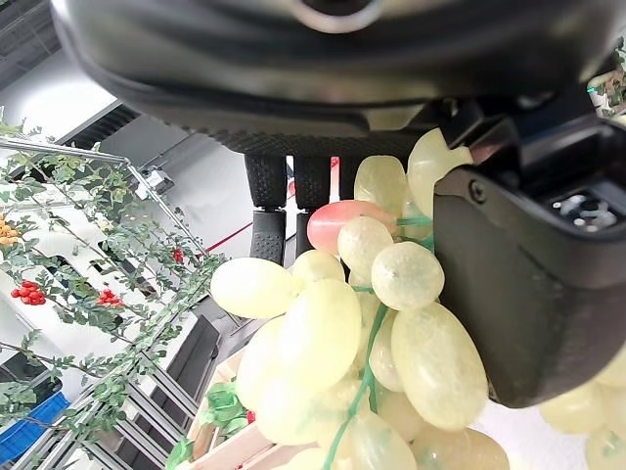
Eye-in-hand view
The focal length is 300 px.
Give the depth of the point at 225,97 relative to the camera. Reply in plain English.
The range from the camera to the point at 225,97 is 5.7 cm.
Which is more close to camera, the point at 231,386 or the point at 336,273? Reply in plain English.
Between the point at 336,273 and the point at 231,386, the nearer to the camera turns out to be the point at 336,273.
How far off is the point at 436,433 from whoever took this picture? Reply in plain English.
From the viewpoint of this photo, the point at 436,433 is 9.1 cm away.
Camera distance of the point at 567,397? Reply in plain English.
The point at 567,397 is at a depth of 9.0 cm.
